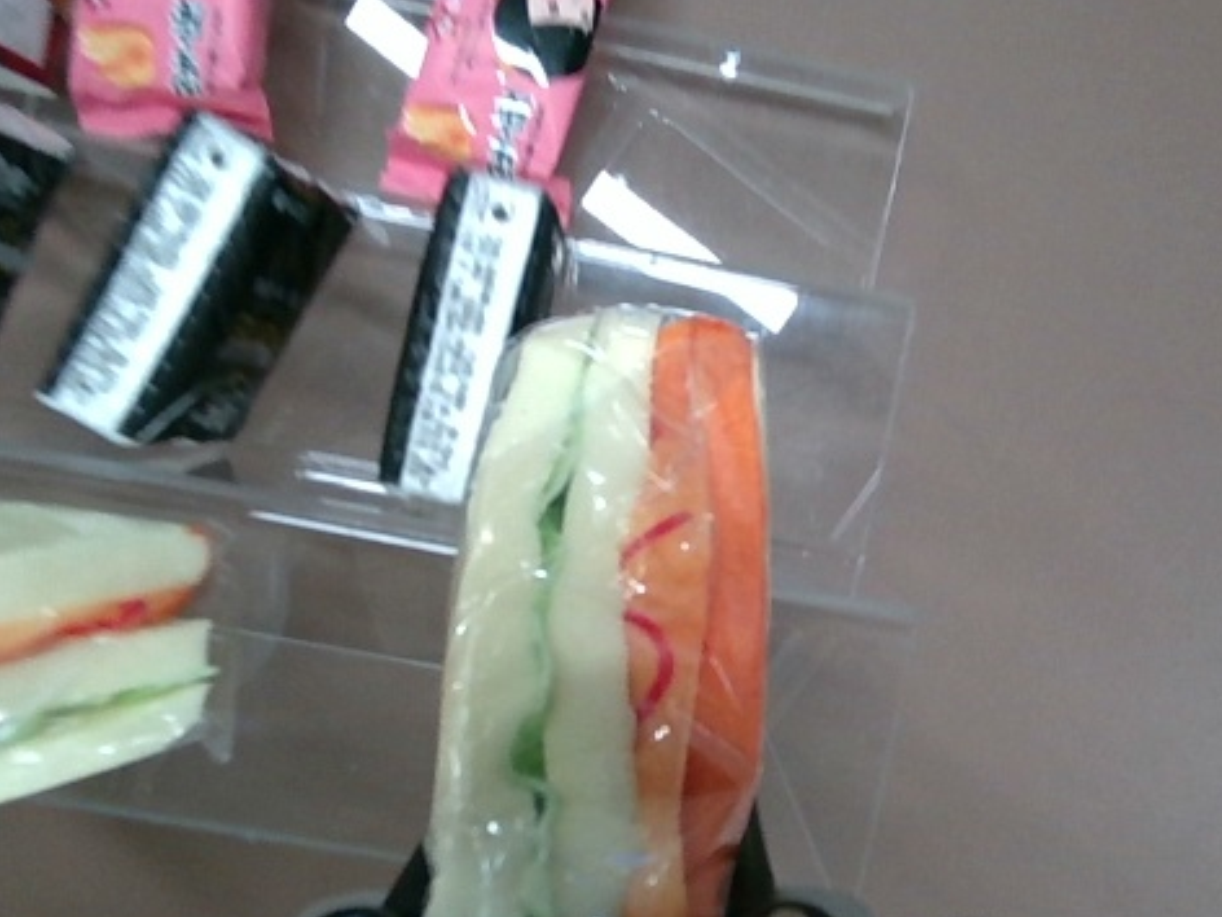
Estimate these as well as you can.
Estimate the physical length of the small black packet located at [229, 244] from the picture. No need to be exact. It measures roughly 7 centimetres.
distance from camera to the small black packet located at [229, 244]? No need to be exact. 22 centimetres, roughly.
Tell me the width of the small black packet located at [229, 244] in the real world. No need to be exact. Approximately 5 centimetres.
